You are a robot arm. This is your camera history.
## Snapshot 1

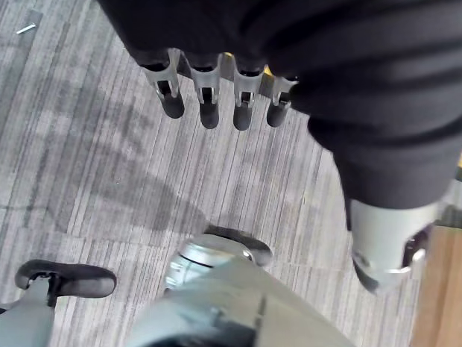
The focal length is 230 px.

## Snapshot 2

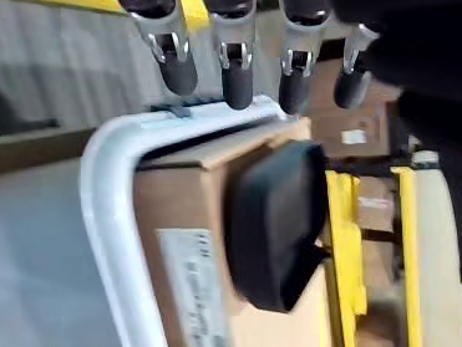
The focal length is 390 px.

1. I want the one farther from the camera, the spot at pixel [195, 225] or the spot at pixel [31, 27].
spot at pixel [31, 27]
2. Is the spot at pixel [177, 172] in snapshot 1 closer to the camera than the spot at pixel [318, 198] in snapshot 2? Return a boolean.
False
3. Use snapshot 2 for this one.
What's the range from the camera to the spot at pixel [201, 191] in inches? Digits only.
11.7
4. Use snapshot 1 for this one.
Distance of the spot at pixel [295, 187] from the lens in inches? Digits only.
27.0
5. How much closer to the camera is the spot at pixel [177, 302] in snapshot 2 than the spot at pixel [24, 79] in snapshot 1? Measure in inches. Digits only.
9.1
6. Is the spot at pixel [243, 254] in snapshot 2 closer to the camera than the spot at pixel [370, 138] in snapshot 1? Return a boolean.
False
